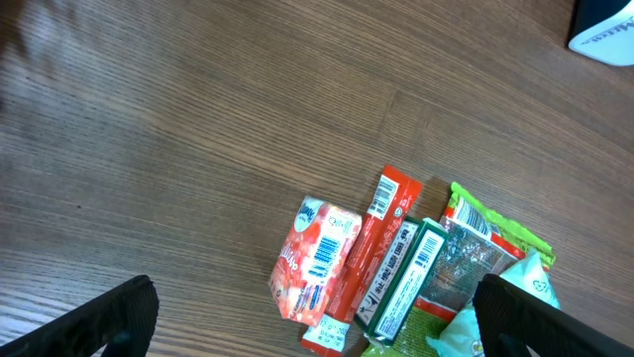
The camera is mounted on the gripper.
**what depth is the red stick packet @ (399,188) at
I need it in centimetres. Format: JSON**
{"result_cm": 25.4}

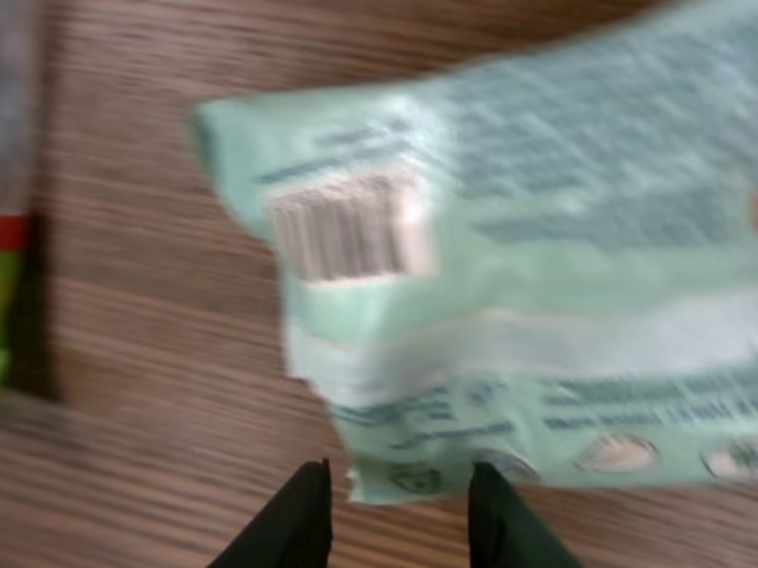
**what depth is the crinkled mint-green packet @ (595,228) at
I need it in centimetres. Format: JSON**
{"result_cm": 8.8}

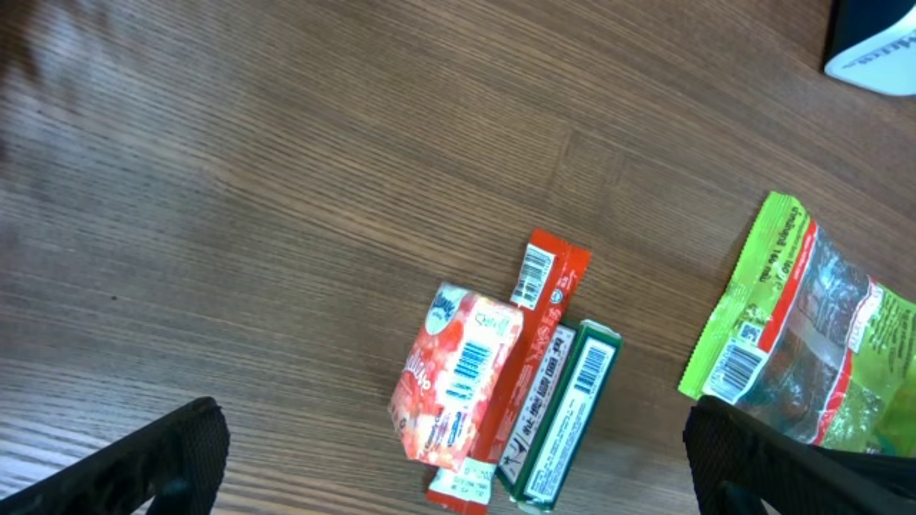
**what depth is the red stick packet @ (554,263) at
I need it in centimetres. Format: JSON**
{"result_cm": 25.0}

